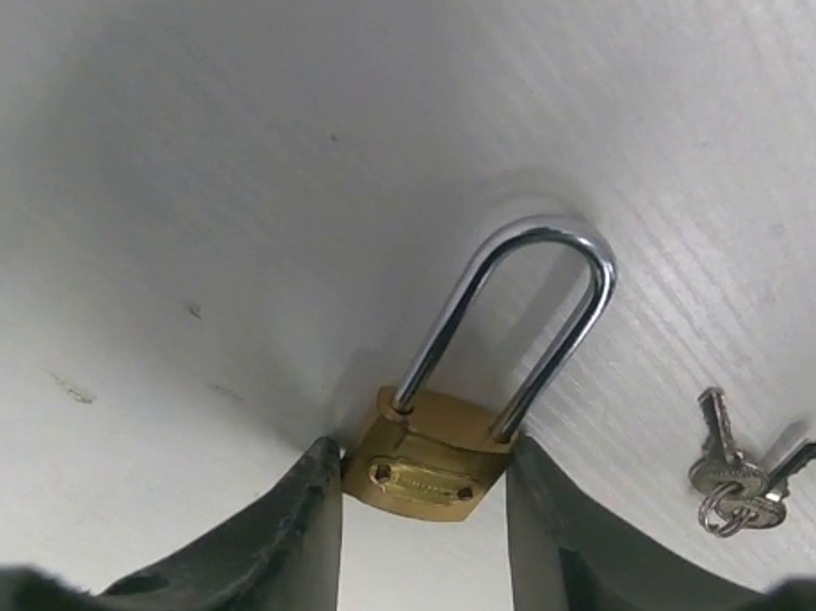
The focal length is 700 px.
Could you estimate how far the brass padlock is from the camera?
The depth is 0.137 meters.
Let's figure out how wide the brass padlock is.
Somewhere near 0.024 meters.
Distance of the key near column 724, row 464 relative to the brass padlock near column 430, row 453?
It comes to 0.064 meters.
